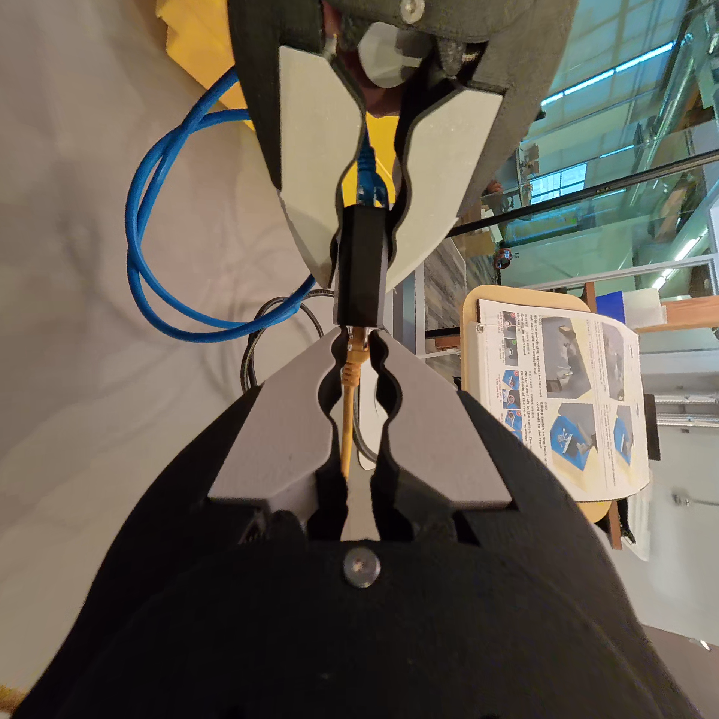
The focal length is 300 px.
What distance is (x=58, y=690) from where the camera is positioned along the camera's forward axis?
1.59 inches

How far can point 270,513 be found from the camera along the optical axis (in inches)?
2.44

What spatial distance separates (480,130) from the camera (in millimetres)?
102

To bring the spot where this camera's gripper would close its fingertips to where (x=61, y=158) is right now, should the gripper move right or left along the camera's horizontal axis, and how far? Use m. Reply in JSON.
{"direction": "left", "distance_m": 0.190}

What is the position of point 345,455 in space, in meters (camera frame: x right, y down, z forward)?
(-0.007, 0.047, 0.148)

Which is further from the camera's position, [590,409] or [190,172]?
[590,409]

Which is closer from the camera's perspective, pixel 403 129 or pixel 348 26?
pixel 348 26

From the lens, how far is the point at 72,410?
0.188m

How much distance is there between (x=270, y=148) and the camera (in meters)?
0.105

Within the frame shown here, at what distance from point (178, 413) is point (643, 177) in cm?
207.3

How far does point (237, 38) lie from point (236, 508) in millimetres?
123

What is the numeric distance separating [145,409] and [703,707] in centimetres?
838.0

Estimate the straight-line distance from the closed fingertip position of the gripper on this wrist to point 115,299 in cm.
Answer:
18.3

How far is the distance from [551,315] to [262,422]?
51.3cm

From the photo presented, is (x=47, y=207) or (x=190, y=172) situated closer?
(x=47, y=207)

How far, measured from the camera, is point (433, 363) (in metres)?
2.934

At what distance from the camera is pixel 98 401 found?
0.199 meters

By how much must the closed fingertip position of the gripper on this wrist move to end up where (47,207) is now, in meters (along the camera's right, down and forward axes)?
(-0.192, -0.079, 0.033)

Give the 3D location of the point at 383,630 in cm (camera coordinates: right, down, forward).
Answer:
(0.3, 3.8, 4.3)

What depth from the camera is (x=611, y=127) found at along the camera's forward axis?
4902 mm

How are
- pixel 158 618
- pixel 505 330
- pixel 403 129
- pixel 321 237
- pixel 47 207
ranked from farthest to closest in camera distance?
pixel 505 330 → pixel 47 207 → pixel 321 237 → pixel 403 129 → pixel 158 618

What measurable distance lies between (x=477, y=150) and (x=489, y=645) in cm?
13.3

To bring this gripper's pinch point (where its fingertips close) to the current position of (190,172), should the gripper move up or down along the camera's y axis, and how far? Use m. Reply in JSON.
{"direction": "up", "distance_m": 0.149}

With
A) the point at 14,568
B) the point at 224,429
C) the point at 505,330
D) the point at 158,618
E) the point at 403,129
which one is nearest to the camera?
the point at 158,618

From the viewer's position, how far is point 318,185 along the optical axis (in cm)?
11.5

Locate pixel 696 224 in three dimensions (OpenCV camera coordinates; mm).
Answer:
(3768, -1509, 3371)

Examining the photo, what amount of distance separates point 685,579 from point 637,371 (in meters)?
4.559
